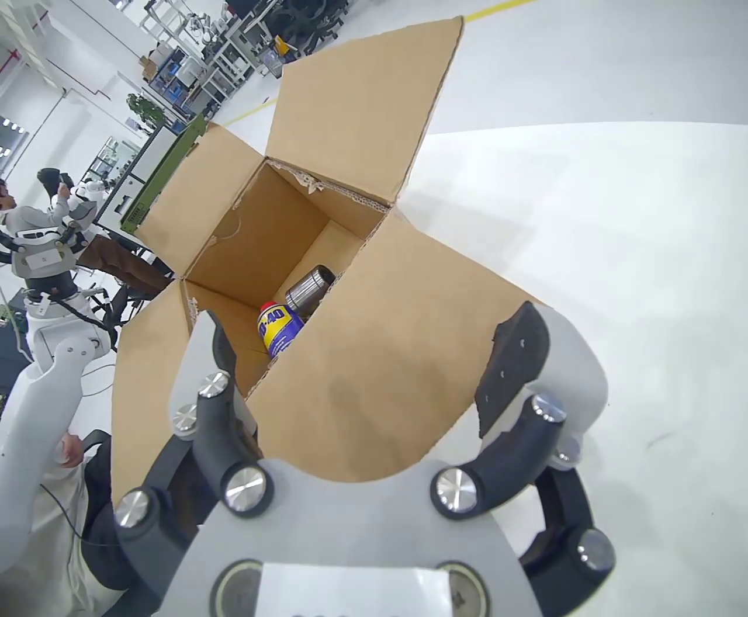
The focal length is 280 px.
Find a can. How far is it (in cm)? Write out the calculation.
Location: (279, 324)
Opposite edges: (262, 338), (291, 310)
Apparent size = √((291 - 262)² + (338 - 310)²) = 40 px
Actual size ≈ 5.5 cm
Distance = focal length · actual size / apparent size = 280 · 5.5 / 40 = 38.5 cm
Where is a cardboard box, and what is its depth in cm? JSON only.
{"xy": [383, 369], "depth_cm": 16.2}
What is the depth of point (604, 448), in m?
0.195
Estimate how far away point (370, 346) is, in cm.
17.3
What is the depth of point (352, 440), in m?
0.158
